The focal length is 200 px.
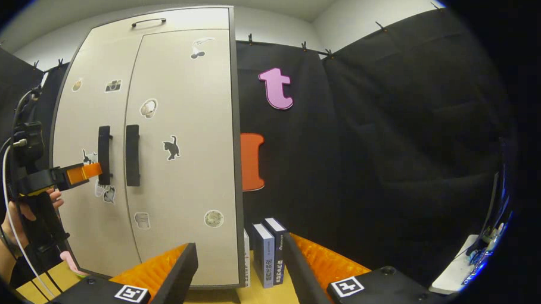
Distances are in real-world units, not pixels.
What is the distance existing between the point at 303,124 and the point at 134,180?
0.91 m

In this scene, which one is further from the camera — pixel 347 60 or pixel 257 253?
pixel 347 60

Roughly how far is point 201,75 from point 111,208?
43.1cm

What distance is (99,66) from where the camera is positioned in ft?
1.05

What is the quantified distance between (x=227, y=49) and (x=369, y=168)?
927mm

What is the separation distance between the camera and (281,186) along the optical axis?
0.98 meters

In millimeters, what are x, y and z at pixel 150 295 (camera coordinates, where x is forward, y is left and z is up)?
(53, 54, -81)

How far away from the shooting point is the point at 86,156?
0.30m

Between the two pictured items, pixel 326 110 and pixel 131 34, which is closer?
pixel 131 34

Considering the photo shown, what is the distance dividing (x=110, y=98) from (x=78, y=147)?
0.17 metres

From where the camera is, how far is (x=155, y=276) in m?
0.07

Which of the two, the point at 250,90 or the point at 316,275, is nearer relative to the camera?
the point at 316,275

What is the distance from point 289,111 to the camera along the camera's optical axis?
1044 millimetres

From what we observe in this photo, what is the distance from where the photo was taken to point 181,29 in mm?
406

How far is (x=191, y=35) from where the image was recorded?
40.7cm

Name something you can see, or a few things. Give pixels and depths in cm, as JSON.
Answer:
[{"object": "cabinet", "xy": [160, 150], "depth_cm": 35.9}]

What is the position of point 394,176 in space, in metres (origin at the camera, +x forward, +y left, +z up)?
(0.824, -0.649, -0.131)

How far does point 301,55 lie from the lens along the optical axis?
115.0 centimetres
